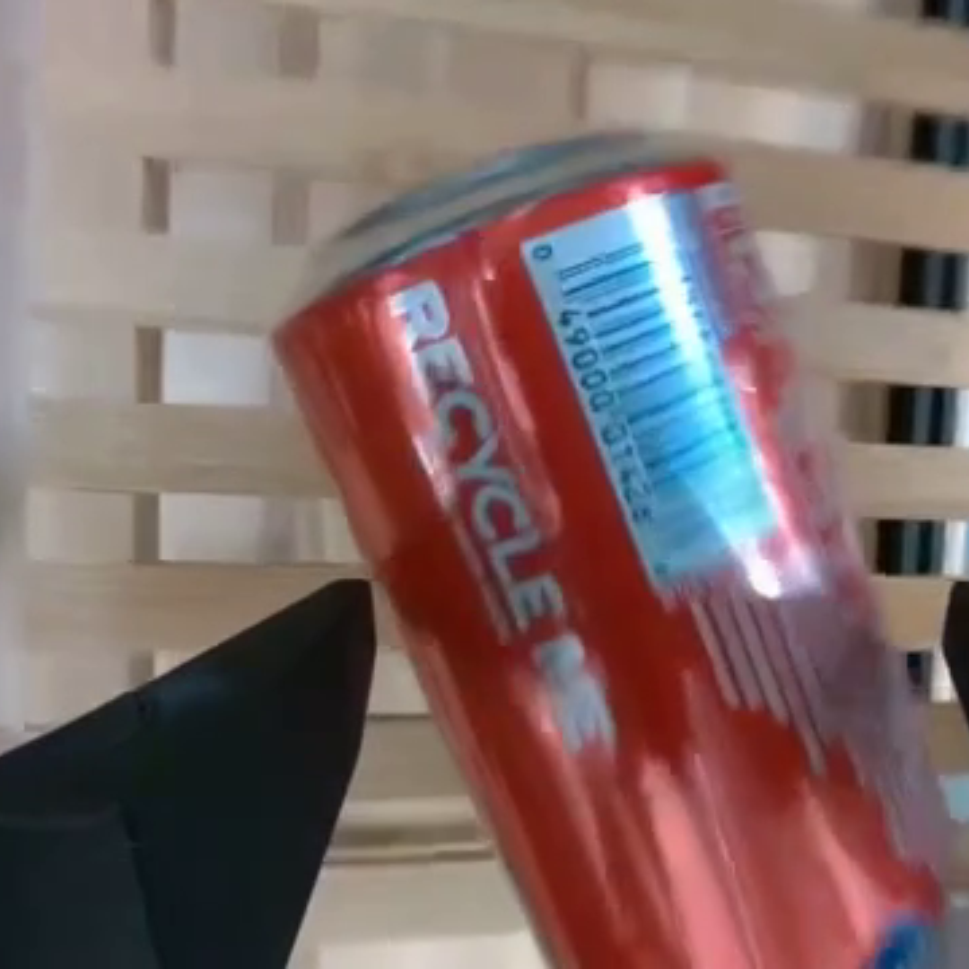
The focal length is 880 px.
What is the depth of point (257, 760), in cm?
7.5
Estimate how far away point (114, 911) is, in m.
0.057
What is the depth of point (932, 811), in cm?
10.8
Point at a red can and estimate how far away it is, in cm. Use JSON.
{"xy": [633, 512], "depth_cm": 9.0}
